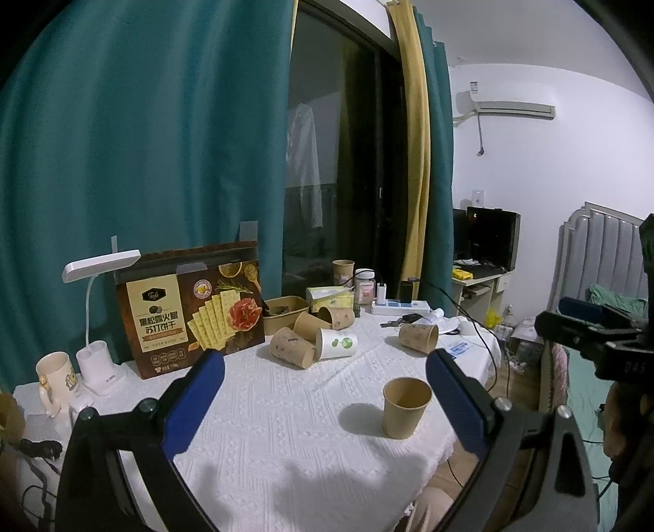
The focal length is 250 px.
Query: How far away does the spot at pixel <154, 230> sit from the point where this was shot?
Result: Maybe 0.480 meters.
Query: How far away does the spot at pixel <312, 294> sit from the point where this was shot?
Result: Maybe 0.712 meters.
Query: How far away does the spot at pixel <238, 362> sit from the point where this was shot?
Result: Maybe 0.529 meters.
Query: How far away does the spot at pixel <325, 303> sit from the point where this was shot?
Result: Maybe 0.707 meters.
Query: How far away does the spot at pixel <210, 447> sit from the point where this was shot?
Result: Maybe 0.289 meters.
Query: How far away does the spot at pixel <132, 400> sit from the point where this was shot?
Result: Maybe 0.340 meters.
